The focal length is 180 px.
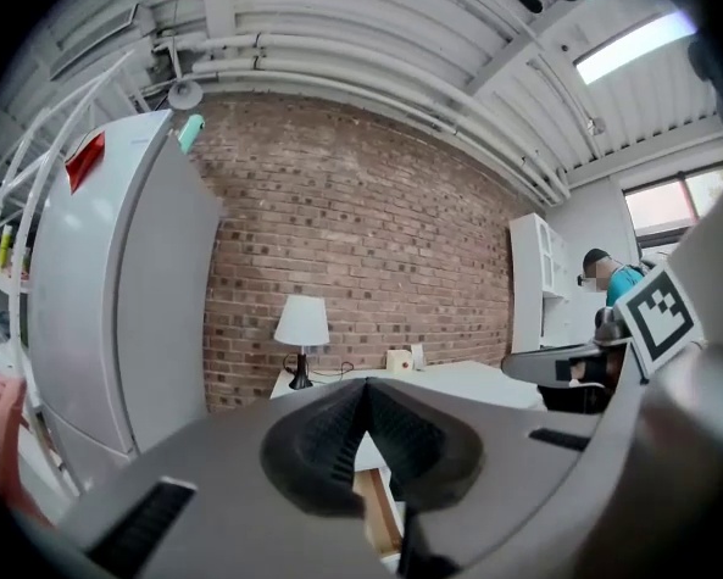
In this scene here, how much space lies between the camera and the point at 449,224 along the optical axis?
3.750ft

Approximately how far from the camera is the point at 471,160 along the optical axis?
1.314 m

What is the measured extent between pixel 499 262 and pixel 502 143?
107.5 cm

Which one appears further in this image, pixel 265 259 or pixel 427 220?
pixel 427 220

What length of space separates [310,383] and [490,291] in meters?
1.378

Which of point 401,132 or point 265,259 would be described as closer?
point 265,259

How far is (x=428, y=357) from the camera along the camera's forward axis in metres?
1.032

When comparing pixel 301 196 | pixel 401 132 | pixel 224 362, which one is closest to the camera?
pixel 224 362

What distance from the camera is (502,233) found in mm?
1353

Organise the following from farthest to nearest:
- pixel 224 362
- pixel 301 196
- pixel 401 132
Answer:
1. pixel 401 132
2. pixel 301 196
3. pixel 224 362

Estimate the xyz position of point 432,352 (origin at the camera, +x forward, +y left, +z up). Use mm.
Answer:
(1043, -431, -388)

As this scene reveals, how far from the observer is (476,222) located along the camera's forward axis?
1.237 m

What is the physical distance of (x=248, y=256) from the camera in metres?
0.771

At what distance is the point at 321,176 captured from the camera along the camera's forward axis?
0.894 m

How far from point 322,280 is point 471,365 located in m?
1.021

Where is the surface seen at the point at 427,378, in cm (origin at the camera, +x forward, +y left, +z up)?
(80.4, -31.7, -43.1)

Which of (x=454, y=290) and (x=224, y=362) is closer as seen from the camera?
(x=224, y=362)

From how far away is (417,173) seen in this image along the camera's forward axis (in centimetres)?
109.0

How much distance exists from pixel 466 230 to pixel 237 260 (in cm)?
144.0

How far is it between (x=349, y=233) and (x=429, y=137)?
3.750 feet

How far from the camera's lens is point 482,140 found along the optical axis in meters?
1.114

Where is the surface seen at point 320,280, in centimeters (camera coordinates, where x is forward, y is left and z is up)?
(86.9, 20.0, 4.1)

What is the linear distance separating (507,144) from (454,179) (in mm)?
739
